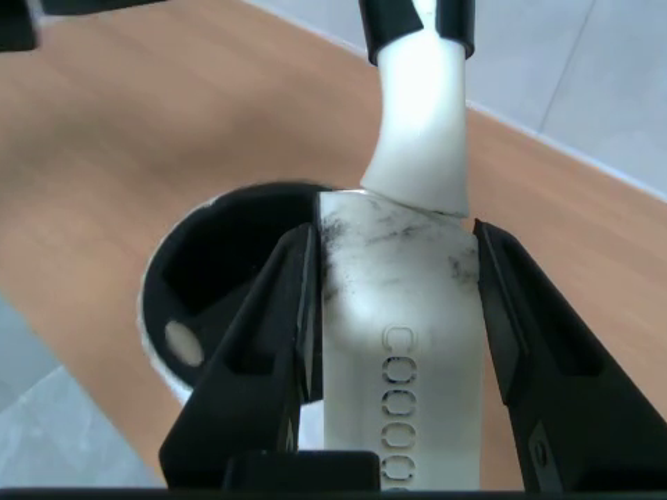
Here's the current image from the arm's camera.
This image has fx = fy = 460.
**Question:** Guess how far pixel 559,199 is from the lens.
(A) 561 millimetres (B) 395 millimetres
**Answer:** (A) 561 millimetres

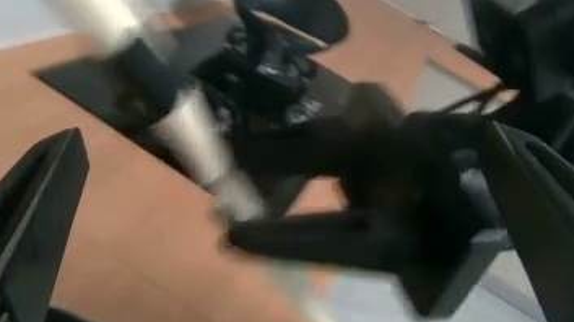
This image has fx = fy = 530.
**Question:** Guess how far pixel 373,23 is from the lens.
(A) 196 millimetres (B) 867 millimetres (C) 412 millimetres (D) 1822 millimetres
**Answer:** (D) 1822 millimetres

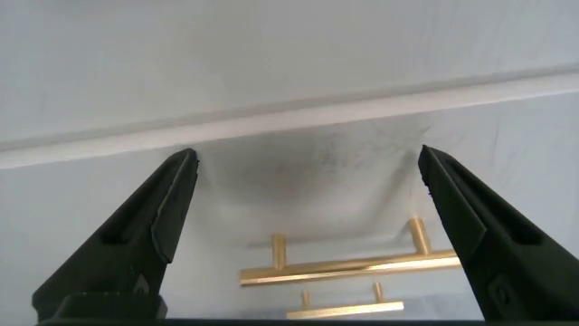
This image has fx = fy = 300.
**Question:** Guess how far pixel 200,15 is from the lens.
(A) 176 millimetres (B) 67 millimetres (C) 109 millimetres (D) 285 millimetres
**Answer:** (C) 109 millimetres

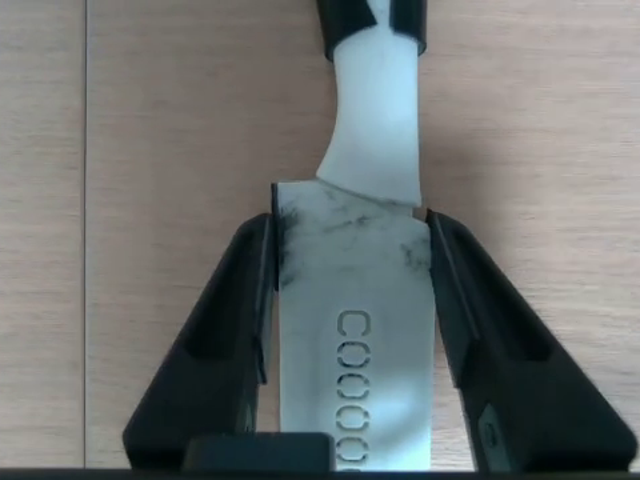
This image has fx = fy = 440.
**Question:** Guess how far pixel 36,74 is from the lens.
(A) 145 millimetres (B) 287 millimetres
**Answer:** (A) 145 millimetres

